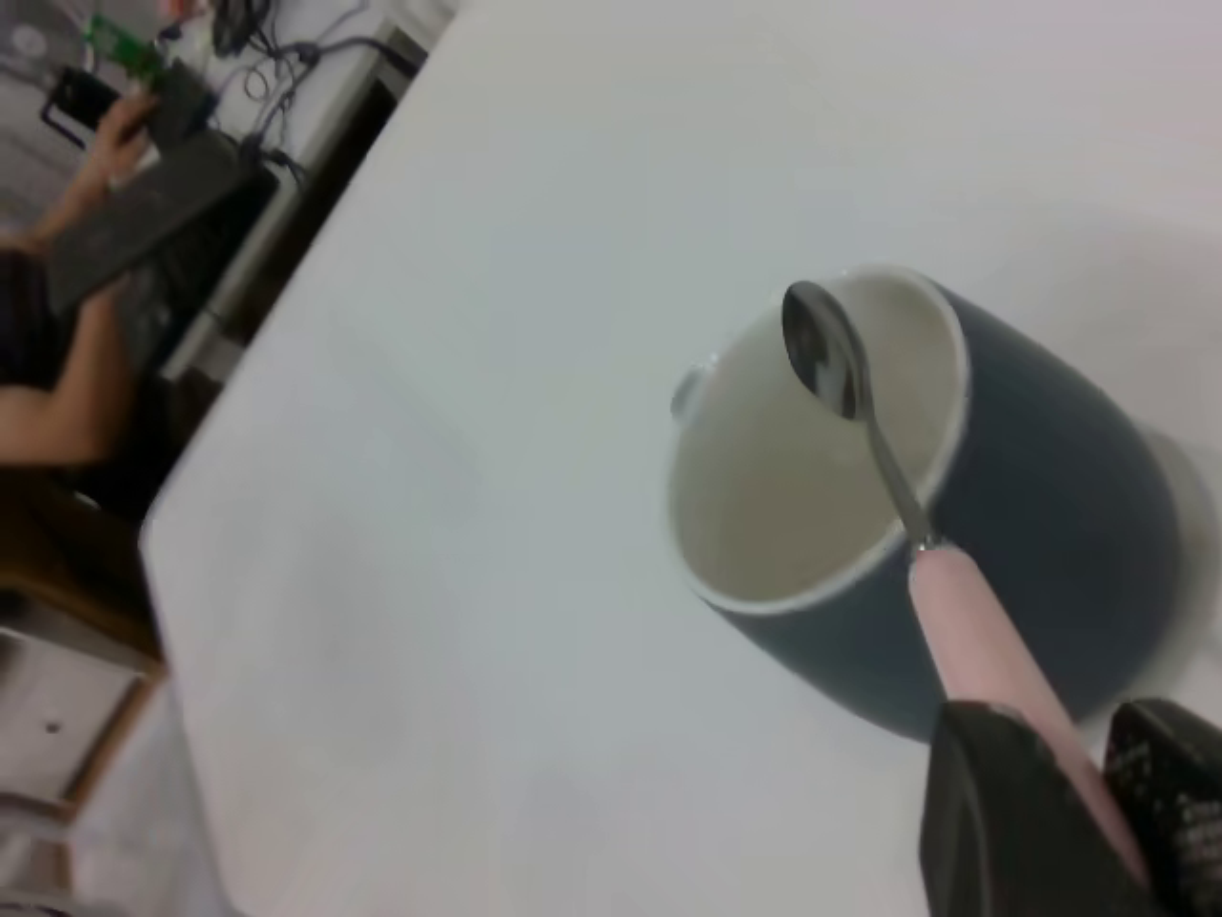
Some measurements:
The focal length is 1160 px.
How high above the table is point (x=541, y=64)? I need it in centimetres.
roughly 0.0 cm

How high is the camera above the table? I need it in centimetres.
roughly 25.3 cm

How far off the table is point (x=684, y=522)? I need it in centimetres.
roughly 9.0 cm

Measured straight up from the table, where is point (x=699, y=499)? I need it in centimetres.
roughly 8.9 cm

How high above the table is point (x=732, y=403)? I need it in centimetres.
roughly 8.8 cm

